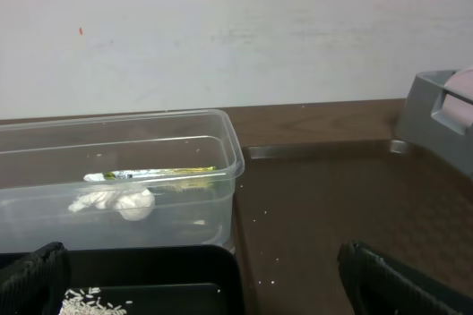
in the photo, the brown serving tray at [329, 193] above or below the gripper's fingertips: above
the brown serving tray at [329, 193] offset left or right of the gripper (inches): 6.3 to the right
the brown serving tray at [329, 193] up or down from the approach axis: down
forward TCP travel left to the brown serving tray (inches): 9.4
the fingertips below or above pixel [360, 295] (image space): above
